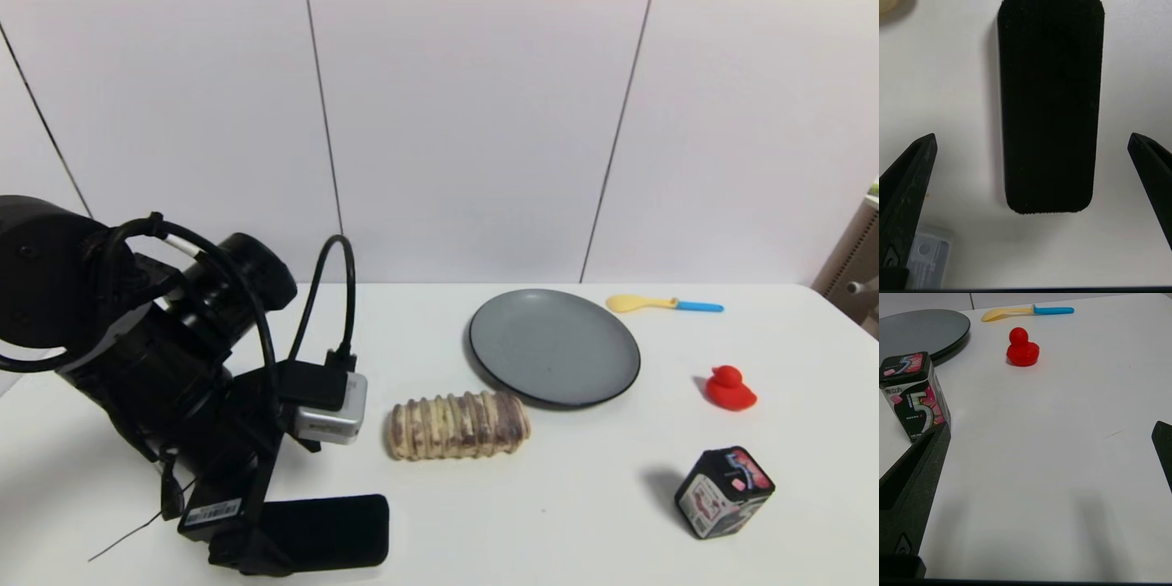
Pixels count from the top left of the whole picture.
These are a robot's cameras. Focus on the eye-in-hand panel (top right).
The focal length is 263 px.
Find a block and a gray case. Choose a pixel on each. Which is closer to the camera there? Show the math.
Block: at (1050, 102), depth ~ 14.7 cm
Gray case: at (928, 260), depth ~ 20.9 cm
Comparison: 14.7 < 20.9
Closer to the camera: block
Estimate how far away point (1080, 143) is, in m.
0.155
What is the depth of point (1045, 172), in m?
0.161
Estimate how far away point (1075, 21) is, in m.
0.134
